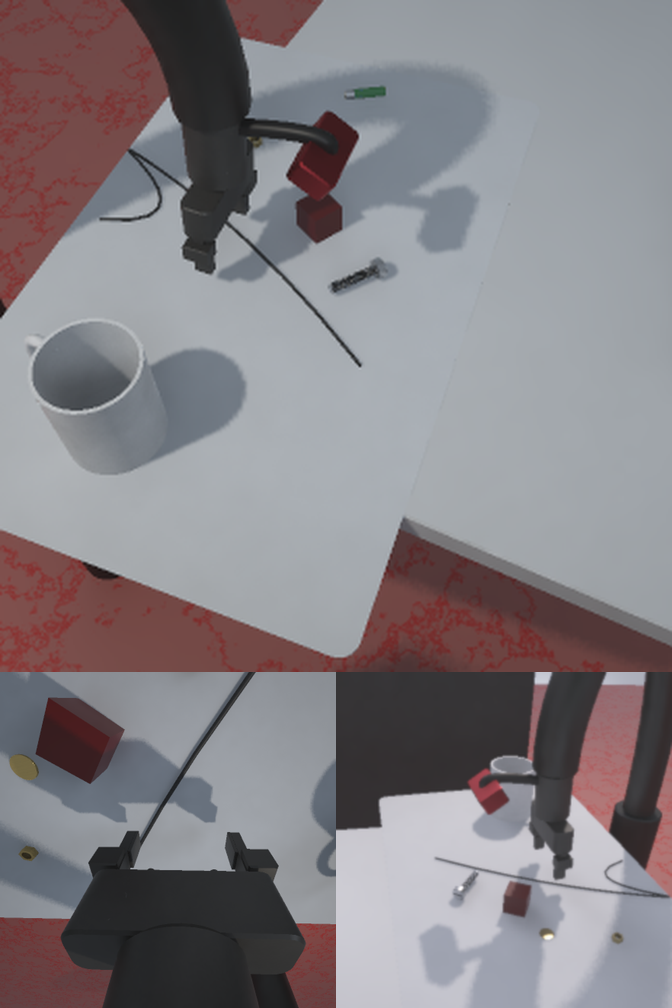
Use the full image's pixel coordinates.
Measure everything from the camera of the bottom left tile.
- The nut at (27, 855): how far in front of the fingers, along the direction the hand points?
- Around 1.9 centimeters.
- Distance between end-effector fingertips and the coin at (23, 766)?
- Around 12.9 centimeters.
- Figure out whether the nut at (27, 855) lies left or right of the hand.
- Left.
